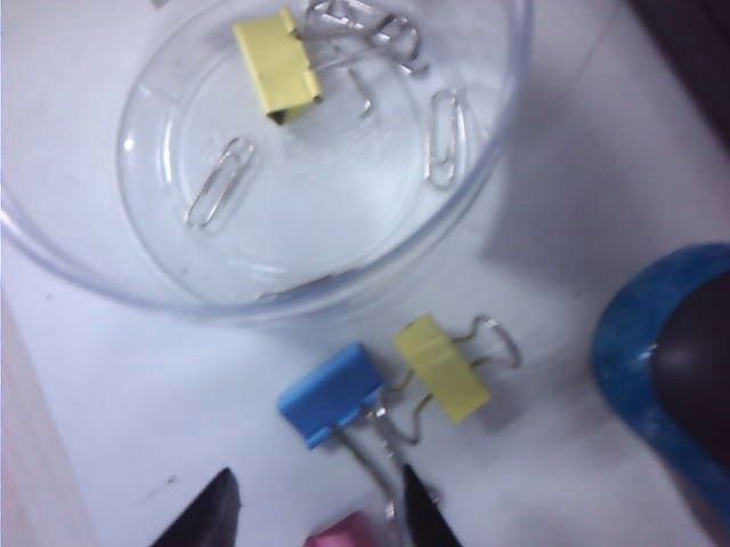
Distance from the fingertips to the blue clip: 3.6 centimetres.
